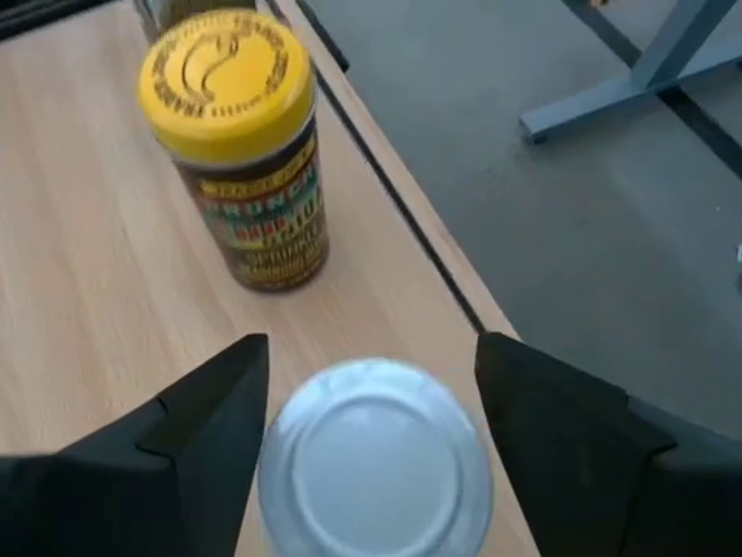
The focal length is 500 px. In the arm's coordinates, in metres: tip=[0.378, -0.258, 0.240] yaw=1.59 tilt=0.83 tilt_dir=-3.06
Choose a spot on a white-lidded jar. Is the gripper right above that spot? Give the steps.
White-lidded jar: at (367, 455)
Spot straight below the gripper: (370, 436)
Error right in the image ≈ -0.003 m
Error up in the image ≈ -0.022 m
Image right, in the arm's axes = (cos(yaw), sin(yaw)) = (cos(1.59), sin(1.59)) = (-0.019, 1.000)
Image up, in the arm's axes = (-sin(yaw), cos(yaw)) = (-1.000, -0.019)
Move = error right * image right + error up * image up = -0.003 * (-0.019, 1.000) + (-0.022) * (-1.000, -0.019) = (0.022, -0.003) m
New position = tip + move = (0.378, -0.258) + (0.022, -0.003) = (0.400, -0.261) m
Distance to move = sqrt(0.022^2 + (-0.003)^2) = 0.022 m
Lined up (within 0.02 m)? 0.022 >= 0.02, so no
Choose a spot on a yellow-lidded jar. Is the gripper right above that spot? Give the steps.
Yellow-lidded jar: at (240, 147)
Spot straight below the gripper: (370, 436)
Error right in the image ≈ -0.034 m
Error up in the image ≈ 0.058 m
Image right, in the arm's axes = (cos(yaw), sin(yaw)) = (cos(1.59), sin(1.59)) = (-0.019, 1.000)
Image up, in the arm's axes = (-sin(yaw), cos(yaw)) = (-1.000, -0.019)
Move = error right * image right + error up * image up = -0.034 * (-0.019, 1.000) + 0.058 * (-1.000, -0.019) = (-0.057, -0.035) m
New position = tip + move = (0.378, -0.258) + (-0.057, -0.035) = (0.321, -0.293) m
Distance to move = sqrt((-0.057)^2 + (-0.035)^2) = 0.067 m
Lined up (within 0.02 m)? 0.067 >= 0.02, so no
